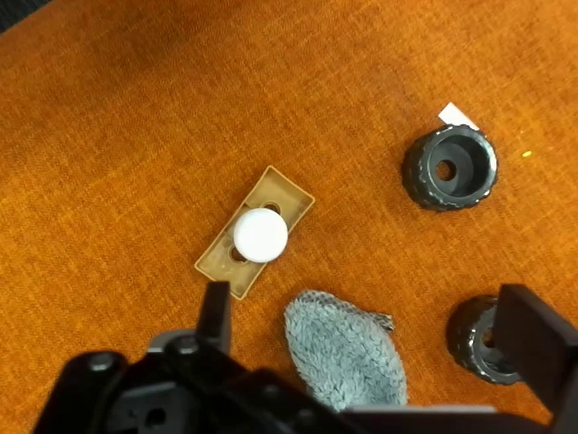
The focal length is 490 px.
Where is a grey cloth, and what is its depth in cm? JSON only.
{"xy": [344, 352], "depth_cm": 32.1}
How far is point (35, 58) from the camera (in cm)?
34.7
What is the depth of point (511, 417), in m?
0.10
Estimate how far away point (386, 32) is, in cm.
36.1
